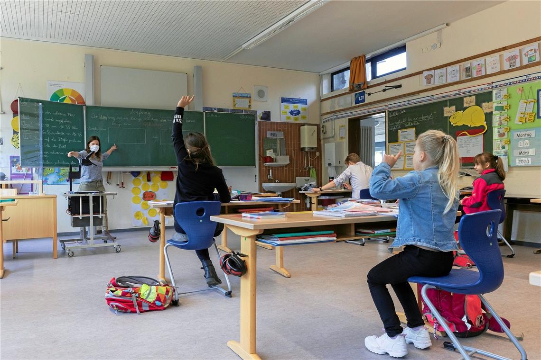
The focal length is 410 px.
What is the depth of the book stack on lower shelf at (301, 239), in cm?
200.2
